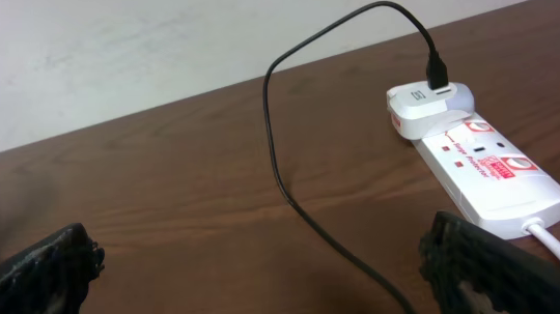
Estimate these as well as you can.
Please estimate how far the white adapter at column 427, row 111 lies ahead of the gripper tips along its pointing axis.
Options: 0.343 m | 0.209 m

0.209 m

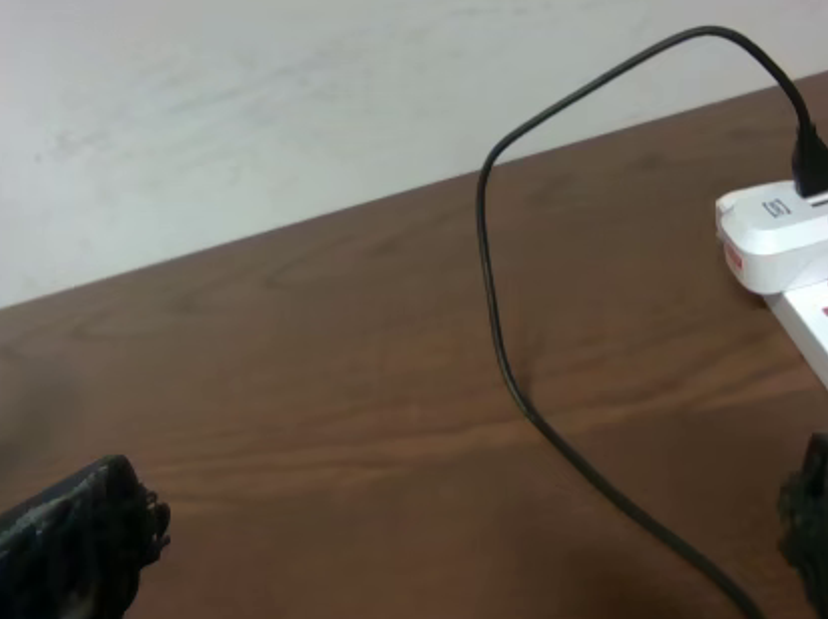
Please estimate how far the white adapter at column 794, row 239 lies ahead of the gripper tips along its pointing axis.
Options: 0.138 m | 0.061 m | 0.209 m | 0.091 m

0.209 m

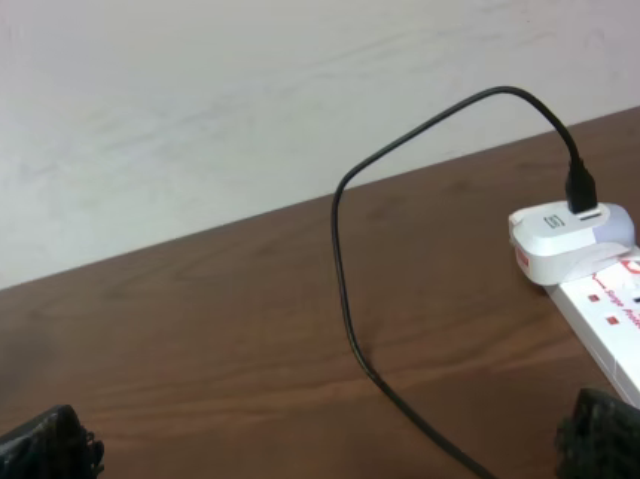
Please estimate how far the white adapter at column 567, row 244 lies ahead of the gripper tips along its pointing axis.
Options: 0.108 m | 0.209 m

0.209 m

